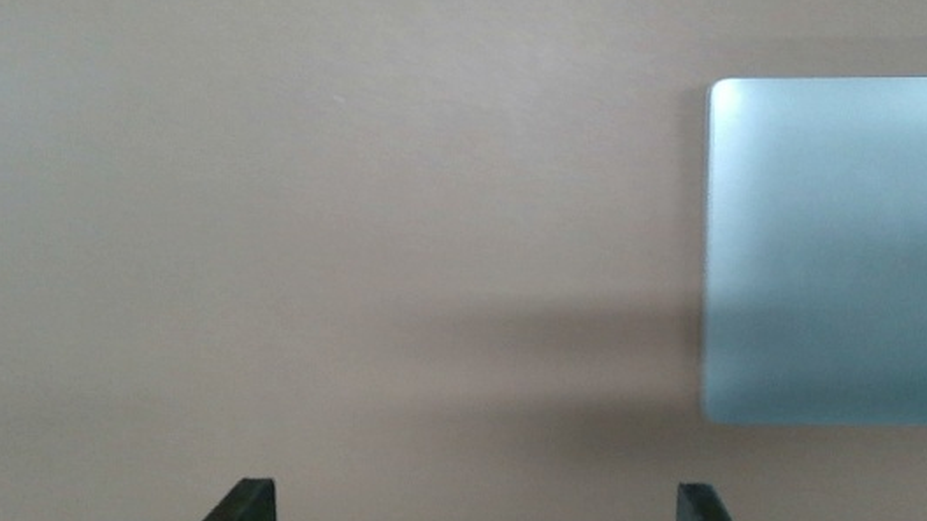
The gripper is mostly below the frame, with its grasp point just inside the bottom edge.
Aiming the tool tip at the laptop without moving forward requires 230 mm to the right and 51 mm up.
The estimated depth of the laptop from the camera is 401 mm.
